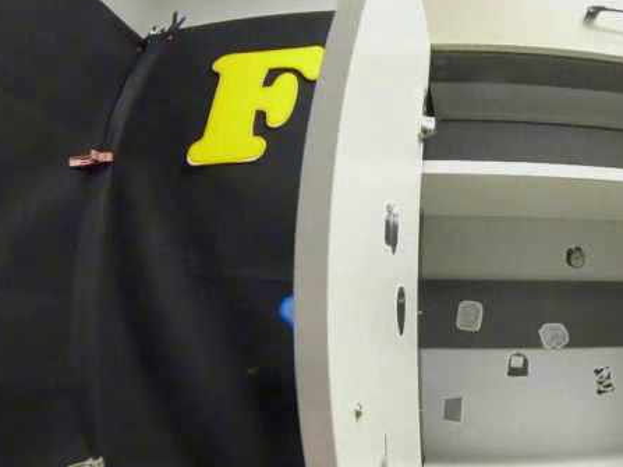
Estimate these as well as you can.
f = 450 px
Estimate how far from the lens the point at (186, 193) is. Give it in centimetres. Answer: ~93.4 centimetres
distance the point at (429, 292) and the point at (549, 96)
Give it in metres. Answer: ~0.385 metres
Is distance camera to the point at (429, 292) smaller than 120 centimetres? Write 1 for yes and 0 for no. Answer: 1
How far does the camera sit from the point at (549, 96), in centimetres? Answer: ~53.5 centimetres
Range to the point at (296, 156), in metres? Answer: ~0.883 metres
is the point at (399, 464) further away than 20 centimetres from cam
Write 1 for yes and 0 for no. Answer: 1
